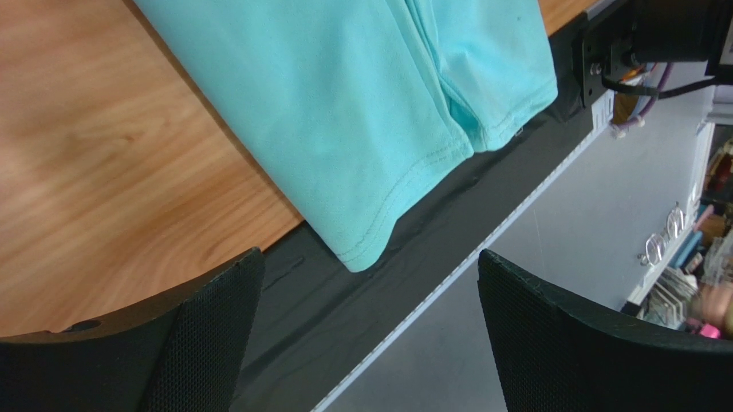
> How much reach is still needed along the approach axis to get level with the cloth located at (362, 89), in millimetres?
96
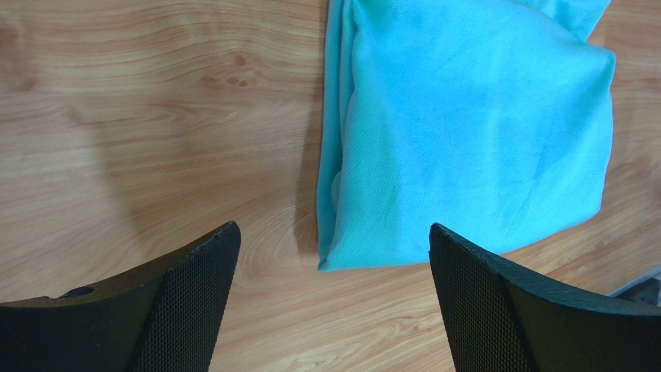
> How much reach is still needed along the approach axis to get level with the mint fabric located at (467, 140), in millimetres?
82
